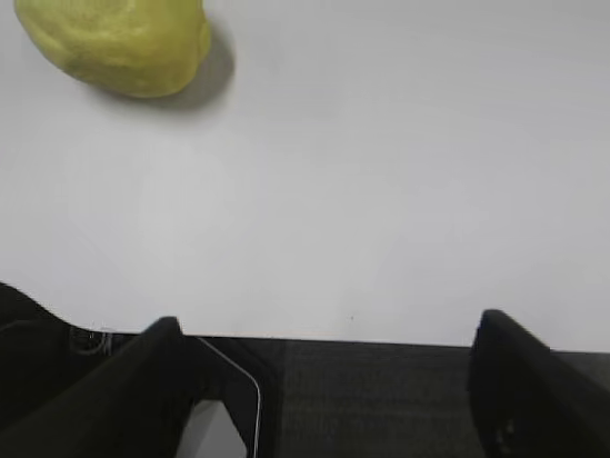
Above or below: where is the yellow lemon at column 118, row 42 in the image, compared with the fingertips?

In the image, the yellow lemon at column 118, row 42 is above the fingertips.

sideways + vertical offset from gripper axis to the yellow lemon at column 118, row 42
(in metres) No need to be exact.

It's 0.10m left and 0.05m up in the gripper's frame.

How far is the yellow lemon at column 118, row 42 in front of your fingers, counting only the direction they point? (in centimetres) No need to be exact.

Around 17cm to go.

